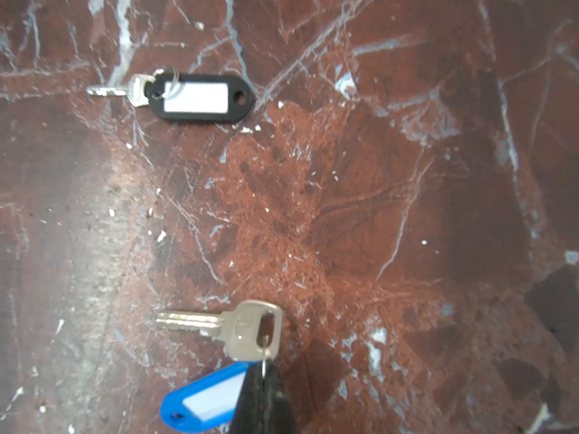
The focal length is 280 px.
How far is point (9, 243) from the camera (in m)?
0.126
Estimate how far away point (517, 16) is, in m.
0.138
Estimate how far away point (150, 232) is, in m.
0.125
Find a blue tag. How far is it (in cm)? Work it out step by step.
Position in the image: (197, 407)
Opposite edges: (202, 378), (222, 423)
Size in the image = √((222 − 202)² + (423 − 378)²) = 49 px
True size ≈ 1.8 cm
Distance = focal length × true size / size in the image = 280 × 1.8 / 49 = 10.3 cm
